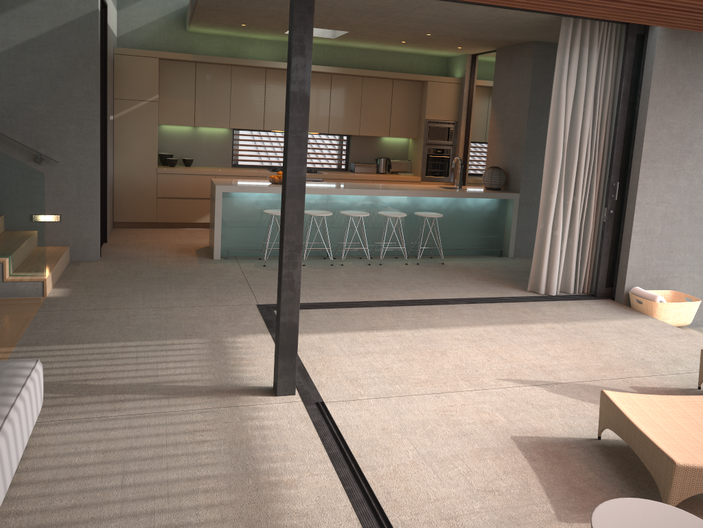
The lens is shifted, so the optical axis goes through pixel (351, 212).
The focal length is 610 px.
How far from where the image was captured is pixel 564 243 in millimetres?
6575

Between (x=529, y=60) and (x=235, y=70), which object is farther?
(x=235, y=70)

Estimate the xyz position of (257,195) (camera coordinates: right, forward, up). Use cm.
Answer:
(-117, 750, 21)

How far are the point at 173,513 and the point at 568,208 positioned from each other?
203 inches

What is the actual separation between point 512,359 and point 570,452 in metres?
1.35

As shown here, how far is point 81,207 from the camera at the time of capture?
267 inches

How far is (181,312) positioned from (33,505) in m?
2.70

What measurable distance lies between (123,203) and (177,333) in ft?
15.1

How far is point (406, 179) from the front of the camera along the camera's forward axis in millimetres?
10068

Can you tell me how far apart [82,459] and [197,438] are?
0.57 m

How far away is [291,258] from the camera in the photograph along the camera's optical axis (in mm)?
3687

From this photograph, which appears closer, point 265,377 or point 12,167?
point 265,377

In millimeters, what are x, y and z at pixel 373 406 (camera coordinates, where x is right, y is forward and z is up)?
(139, 3787, -1207)

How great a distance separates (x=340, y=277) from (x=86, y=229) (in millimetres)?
2909

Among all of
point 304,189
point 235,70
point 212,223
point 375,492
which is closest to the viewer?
point 375,492

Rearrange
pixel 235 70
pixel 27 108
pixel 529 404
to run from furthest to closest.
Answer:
1. pixel 235 70
2. pixel 27 108
3. pixel 529 404

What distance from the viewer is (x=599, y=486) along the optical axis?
3.07 metres

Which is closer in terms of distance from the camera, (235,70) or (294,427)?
(294,427)

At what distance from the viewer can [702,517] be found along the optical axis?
286cm

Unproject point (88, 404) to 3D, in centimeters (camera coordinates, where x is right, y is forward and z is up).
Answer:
(-154, 355, -112)

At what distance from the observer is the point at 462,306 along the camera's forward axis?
604cm

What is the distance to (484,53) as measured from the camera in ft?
31.6

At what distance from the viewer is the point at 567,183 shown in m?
6.55
